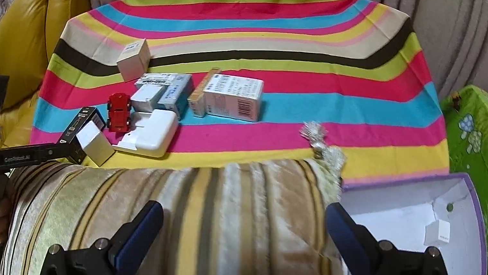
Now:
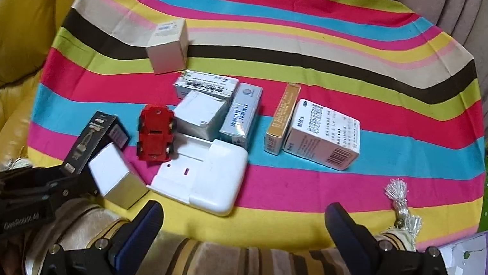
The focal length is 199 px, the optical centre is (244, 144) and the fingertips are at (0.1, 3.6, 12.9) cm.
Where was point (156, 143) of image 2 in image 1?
[119, 118]
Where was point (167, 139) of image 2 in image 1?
[127, 115]
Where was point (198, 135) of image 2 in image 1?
[147, 111]
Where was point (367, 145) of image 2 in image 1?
[285, 103]
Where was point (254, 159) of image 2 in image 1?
[186, 122]
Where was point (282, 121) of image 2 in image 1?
[199, 90]
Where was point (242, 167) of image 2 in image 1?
[170, 123]
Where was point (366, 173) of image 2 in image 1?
[280, 122]
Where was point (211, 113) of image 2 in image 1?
[153, 93]
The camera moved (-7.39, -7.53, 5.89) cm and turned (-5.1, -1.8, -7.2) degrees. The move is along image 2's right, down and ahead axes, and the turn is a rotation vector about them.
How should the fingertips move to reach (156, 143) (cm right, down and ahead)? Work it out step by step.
In image 1: (119, 118)
Lens distortion: too large to triangulate
Depth by eye ≈ 17.0 cm
Right of the camera ≈ -8.1 cm
Down from the camera ≈ -0.1 cm
From the fingertips = (right, down, depth) - fingertips = (-8.1, -0.1, 17.0) - (0.1, 3.6, 12.9) = (-8.2, -3.7, 4.1) cm
Between the fingers? no
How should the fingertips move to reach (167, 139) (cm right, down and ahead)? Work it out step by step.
In image 1: (127, 115)
Lens distortion: too large to triangulate
Depth by eye ≈ 17.5 cm
Right of the camera ≈ -7.2 cm
Down from the camera ≈ -0.4 cm
From the fingertips = (right, down, depth) - fingertips = (-7.2, -0.4, 17.5) - (0.1, 3.6, 12.9) = (-7.3, -4.0, 4.6) cm
Between the fingers? no
